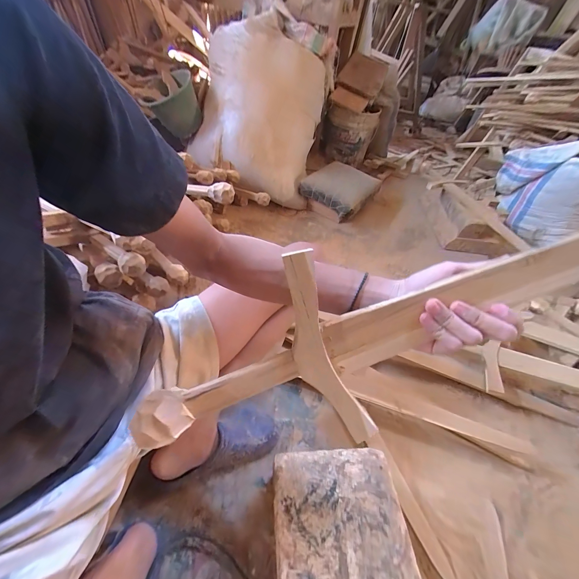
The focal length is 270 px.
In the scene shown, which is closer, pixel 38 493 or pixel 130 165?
pixel 130 165

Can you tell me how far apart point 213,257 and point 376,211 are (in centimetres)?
136.7

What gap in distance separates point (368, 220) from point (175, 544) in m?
1.501

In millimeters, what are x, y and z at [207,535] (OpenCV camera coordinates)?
(-161, 483, 530)

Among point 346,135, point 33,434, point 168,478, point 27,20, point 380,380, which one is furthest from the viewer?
point 346,135

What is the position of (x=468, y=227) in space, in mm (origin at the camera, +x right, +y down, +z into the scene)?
(802, -276, 1206)

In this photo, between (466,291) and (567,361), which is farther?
(567,361)

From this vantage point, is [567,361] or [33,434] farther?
[567,361]

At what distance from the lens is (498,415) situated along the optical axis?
2.463 feet

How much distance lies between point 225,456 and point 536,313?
1082mm

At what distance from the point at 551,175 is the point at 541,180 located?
43 millimetres

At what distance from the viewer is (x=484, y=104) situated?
5.147 ft

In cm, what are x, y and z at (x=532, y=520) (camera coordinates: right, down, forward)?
(53.8, 51.1, 59.7)

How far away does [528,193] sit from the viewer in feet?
4.504

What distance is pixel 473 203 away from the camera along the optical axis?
3.976 feet

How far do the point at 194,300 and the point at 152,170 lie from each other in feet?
0.969

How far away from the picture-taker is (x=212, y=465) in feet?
1.852

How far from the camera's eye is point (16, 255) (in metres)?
0.188

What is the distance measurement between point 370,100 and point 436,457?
1.741 metres

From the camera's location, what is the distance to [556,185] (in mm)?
1286

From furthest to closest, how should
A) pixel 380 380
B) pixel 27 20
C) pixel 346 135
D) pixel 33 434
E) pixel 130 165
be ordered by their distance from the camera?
pixel 346 135 → pixel 380 380 → pixel 33 434 → pixel 130 165 → pixel 27 20

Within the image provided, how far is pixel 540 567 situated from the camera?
0.538 metres

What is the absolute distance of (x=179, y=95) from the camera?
1.301m
